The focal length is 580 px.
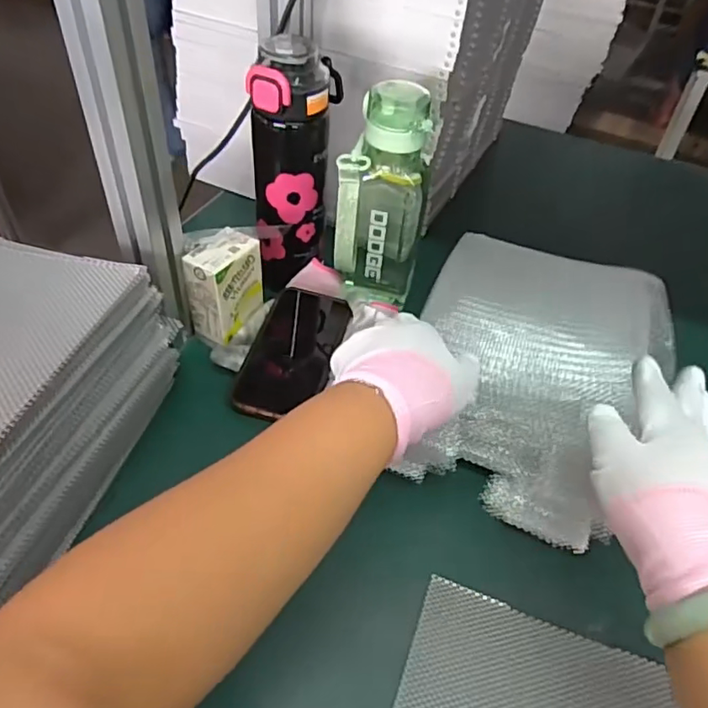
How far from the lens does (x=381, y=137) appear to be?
0.524 m

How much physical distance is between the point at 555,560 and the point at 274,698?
23.3 centimetres

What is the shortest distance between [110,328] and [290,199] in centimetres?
22.5

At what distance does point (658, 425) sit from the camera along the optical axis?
34.9cm

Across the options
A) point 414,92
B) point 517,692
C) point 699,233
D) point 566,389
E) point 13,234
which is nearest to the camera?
point 517,692

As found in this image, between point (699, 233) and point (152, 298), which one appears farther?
point (699, 233)

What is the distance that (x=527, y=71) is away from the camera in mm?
2218

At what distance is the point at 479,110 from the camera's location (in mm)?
781

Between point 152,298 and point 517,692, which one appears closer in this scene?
point 517,692

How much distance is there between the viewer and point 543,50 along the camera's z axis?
2.170 metres

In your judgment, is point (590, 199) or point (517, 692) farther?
point (590, 199)

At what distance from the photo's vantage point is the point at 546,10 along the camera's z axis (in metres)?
2.099

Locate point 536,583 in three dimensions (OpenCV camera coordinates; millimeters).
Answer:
(143, 179, 450)

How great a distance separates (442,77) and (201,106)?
34.0 centimetres

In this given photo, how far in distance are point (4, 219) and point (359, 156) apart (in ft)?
5.065

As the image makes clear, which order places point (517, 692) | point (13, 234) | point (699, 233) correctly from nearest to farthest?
point (517, 692), point (699, 233), point (13, 234)

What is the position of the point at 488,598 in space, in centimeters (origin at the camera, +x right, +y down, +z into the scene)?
(10.1, 18.5, 43.5)

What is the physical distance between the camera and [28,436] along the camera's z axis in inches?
14.84

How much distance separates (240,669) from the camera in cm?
37.3

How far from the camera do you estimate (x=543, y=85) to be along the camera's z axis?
2236 millimetres

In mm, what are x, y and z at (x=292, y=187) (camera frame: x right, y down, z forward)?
(-61, -164, 566)

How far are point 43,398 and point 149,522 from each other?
0.161 m

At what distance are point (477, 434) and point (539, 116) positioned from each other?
215.0 cm
